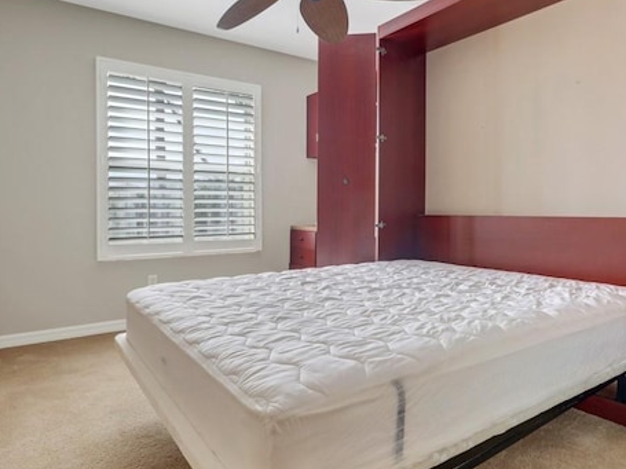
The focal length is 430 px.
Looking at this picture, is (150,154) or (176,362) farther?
(150,154)

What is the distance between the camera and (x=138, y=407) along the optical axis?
7.34ft

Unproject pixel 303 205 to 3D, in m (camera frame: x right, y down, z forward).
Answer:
(-0.11, -0.31, 4.72)

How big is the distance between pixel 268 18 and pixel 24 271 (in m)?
2.81

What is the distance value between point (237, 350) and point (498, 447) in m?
0.88

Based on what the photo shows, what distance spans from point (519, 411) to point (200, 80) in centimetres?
368

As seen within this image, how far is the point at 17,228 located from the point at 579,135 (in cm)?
395

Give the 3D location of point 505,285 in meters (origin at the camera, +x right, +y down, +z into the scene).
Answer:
(0.99, 0.26, 2.23)

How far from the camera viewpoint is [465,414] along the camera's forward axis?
124 centimetres

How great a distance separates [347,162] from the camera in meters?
3.50

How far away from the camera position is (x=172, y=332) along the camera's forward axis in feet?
4.79

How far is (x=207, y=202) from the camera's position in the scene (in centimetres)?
408

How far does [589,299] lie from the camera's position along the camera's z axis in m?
1.81

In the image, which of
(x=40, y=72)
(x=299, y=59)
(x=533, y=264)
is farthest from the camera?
(x=299, y=59)

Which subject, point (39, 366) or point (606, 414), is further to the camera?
point (39, 366)

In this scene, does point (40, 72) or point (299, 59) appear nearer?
point (40, 72)

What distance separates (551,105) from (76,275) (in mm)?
3712

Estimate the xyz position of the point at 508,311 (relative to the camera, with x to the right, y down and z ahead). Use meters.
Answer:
(0.72, 0.29, 1.60)

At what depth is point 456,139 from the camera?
3.39 meters

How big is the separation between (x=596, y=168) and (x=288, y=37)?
2812mm

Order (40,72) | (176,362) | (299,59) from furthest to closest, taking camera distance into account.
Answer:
1. (299,59)
2. (40,72)
3. (176,362)

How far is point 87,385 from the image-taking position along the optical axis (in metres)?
2.52

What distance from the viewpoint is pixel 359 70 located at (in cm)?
346
